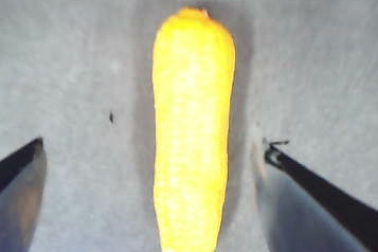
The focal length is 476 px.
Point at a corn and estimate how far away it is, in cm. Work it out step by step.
Location: (193, 135)
Edge pixels: (155, 139), (228, 142)
Apparent size = √((228 - 155)² + (142 - 139)²) = 73 px
Actual size ≈ 3.8 cm
Distance from the camera = focal length × actual size / apparent size = 476 × 3.8 / 73 = 24.8 cm
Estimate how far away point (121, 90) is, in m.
0.28
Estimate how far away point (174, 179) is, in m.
0.24
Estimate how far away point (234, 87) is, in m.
0.27
